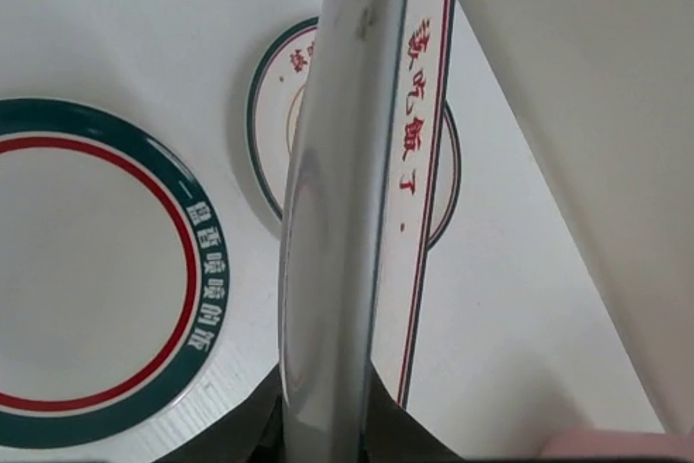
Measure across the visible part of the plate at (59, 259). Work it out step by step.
Actual size ≈ 17.7 cm
Edges: (61, 102), (61, 445)
Size in the image = 445 − 102 = 343 px
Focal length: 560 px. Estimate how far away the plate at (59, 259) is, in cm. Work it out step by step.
Depth = focal length × actual size / size in the image = 560 × 17.7 / 343 = 28.9 cm
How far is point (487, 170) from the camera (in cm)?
47.8
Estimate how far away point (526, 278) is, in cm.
49.7
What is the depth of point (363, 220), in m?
0.077
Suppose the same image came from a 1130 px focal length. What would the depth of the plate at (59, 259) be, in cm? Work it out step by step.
Depth = focal length × actual size / size in the image = 1130 × 17.7 / 343 = 58.3 cm
